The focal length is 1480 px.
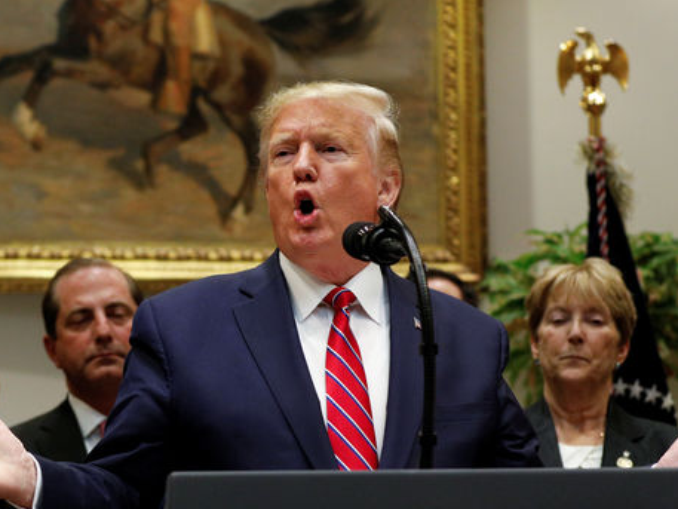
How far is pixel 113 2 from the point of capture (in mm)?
6781

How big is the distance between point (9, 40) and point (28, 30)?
10 cm

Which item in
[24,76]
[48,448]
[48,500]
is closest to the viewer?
[48,500]

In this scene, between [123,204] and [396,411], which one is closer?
[396,411]

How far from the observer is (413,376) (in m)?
2.47

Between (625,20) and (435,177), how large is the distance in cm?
115

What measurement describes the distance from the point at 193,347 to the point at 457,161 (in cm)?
471

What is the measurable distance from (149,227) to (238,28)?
1025mm

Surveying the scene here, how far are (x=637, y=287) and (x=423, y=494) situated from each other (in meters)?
4.25

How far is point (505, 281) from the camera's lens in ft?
20.9

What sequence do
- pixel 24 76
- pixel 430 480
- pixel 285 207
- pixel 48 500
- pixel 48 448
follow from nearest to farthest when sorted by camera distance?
pixel 430 480 → pixel 48 500 → pixel 285 207 → pixel 48 448 → pixel 24 76

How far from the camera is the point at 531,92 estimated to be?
710cm

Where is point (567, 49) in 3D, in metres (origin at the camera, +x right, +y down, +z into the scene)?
(0.94, -0.84, 6.19)

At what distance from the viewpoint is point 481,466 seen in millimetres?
2471

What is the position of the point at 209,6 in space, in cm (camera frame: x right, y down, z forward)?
(-60, -115, 688)

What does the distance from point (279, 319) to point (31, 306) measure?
425 centimetres

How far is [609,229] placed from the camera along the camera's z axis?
19.7 ft

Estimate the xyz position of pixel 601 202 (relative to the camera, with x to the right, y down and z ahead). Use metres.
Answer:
(1.05, -0.21, 6.02)

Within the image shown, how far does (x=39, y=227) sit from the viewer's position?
6613 mm

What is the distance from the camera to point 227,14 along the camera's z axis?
6.90 meters

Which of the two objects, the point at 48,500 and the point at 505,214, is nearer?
the point at 48,500

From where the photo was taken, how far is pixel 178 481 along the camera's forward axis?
1796 mm

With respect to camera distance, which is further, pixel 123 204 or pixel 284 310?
pixel 123 204
